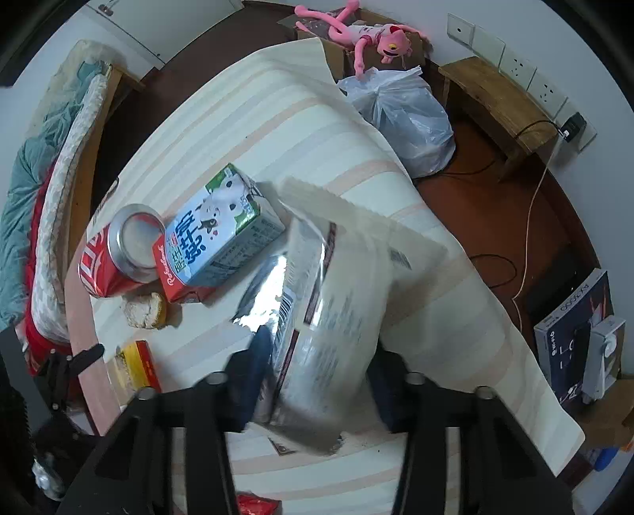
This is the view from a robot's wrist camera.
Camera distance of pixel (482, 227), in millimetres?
Roughly 492 millimetres.
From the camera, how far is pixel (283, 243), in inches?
About 6.0 inches from the camera.
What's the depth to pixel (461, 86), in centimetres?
Close to 34.7 centimetres.
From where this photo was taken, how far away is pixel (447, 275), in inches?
That's 4.8 inches.
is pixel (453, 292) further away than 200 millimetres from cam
No
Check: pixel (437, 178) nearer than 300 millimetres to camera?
No
